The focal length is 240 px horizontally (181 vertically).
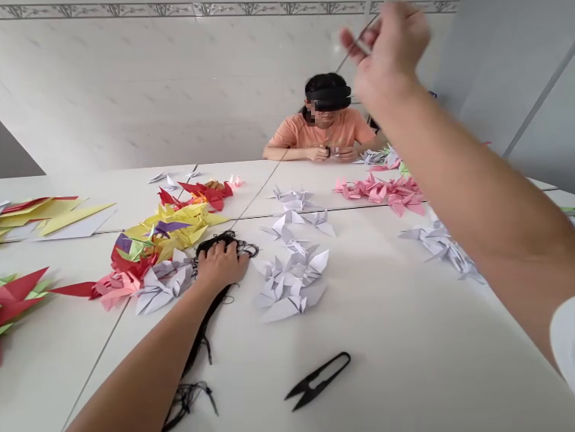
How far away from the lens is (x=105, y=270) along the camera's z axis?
20.91 inches

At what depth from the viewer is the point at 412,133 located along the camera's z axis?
221 mm

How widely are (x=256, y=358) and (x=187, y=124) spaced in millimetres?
2132

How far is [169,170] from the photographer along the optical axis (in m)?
1.066

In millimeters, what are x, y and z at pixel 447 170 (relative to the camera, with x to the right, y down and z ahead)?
(145, -55, 217)

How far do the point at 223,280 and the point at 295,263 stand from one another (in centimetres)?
15.5

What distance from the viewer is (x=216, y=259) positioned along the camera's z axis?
482 mm

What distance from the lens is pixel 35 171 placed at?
163.3 centimetres

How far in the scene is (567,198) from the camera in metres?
0.713

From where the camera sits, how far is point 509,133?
1.432m

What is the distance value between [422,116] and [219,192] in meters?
0.643

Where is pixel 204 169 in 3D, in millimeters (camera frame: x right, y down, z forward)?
(-380, -286, 1080)

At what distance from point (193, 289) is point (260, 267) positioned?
126mm

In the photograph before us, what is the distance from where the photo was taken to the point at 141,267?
470 mm

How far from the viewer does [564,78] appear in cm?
106.2

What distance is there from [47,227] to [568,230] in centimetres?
105.6

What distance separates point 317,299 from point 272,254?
16.7cm

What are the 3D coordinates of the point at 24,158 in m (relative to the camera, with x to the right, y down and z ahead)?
(-1.732, -0.504, 1.520)
